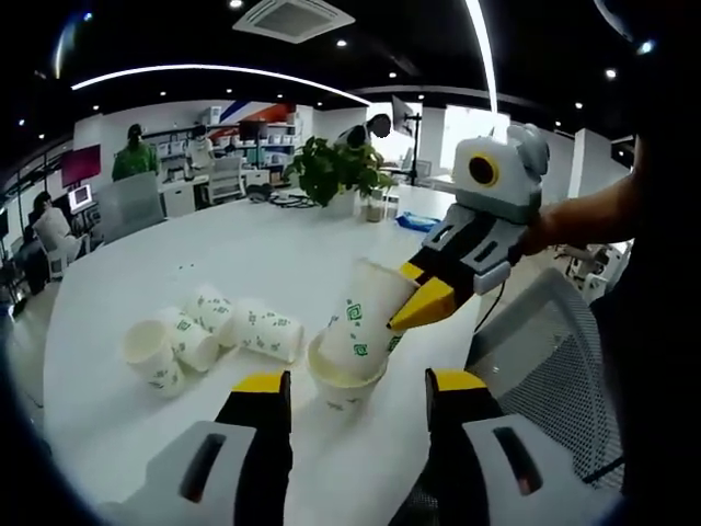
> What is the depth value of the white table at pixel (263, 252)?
I'd say 561 millimetres.
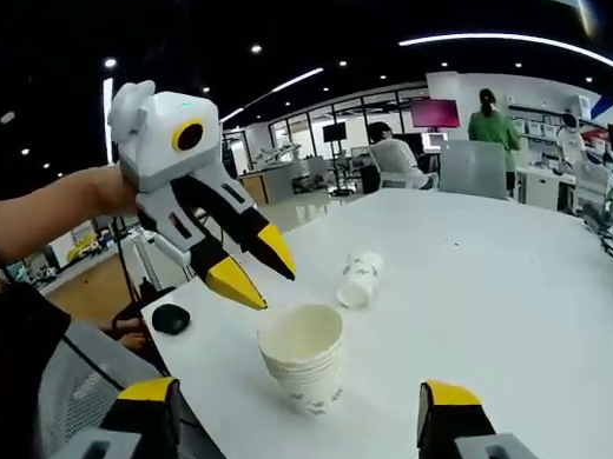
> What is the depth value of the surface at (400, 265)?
I'd say 476 millimetres.
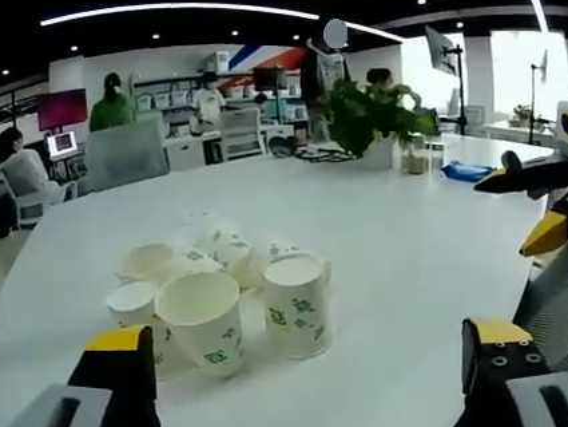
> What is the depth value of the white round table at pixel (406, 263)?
I'd say 372 millimetres.
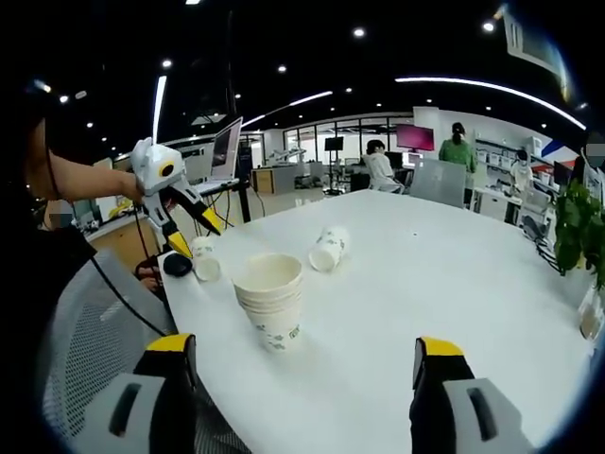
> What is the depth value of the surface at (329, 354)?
I'd say 213 millimetres.
